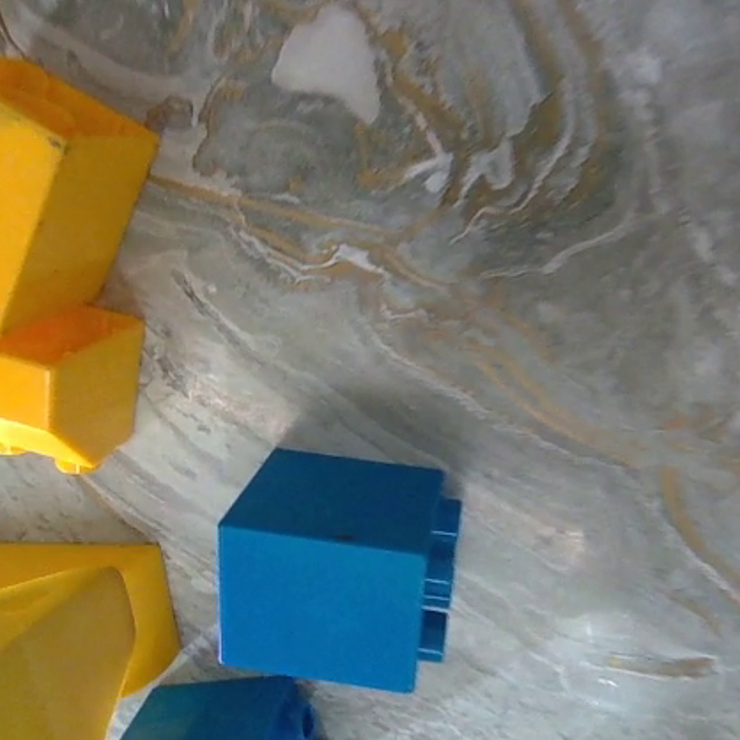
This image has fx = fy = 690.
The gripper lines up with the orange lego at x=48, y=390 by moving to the left.
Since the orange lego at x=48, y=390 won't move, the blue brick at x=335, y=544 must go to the left in the image to meet it.
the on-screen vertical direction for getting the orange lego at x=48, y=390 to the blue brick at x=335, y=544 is down
